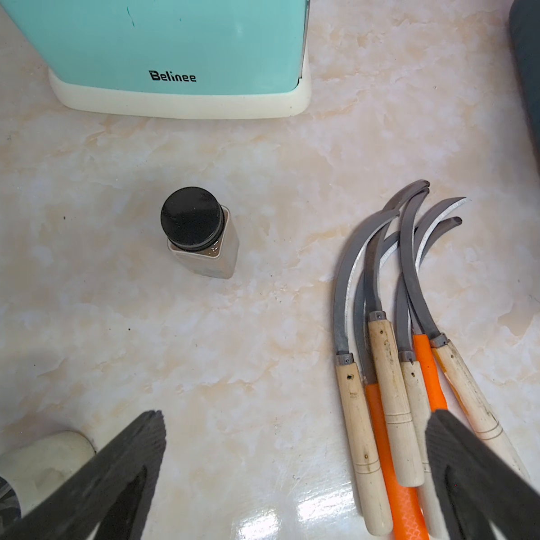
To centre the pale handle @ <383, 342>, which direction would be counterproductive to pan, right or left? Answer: Left
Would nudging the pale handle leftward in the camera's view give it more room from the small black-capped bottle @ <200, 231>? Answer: No
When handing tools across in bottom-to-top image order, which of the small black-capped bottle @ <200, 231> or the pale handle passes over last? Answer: The small black-capped bottle
